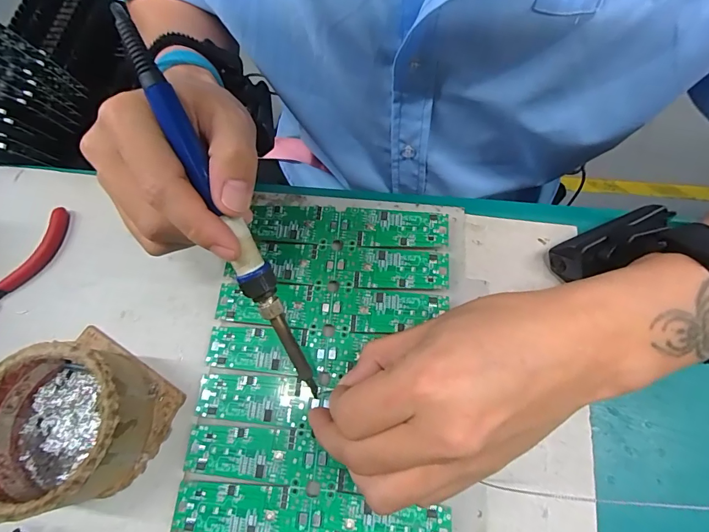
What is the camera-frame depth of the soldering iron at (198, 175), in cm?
20.3
